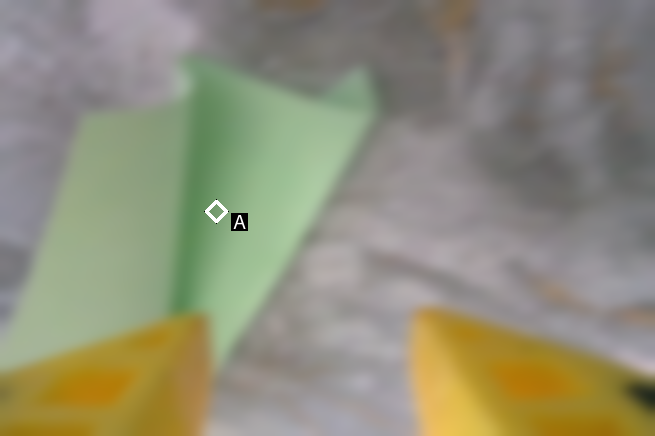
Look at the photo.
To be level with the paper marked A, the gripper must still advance 8.4 centimeters.
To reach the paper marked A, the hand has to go left.
